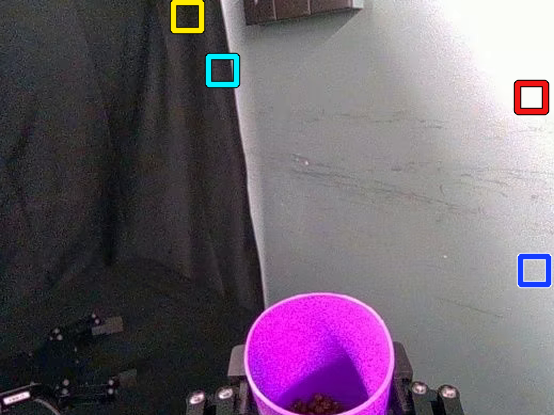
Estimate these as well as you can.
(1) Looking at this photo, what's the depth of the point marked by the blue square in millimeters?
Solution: 651 millimetres
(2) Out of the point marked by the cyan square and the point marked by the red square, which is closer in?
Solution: the point marked by the red square
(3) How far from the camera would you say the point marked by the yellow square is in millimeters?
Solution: 890 millimetres
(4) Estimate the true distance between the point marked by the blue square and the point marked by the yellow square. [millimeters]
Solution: 819 millimetres
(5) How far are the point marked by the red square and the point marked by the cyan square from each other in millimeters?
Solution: 624 millimetres
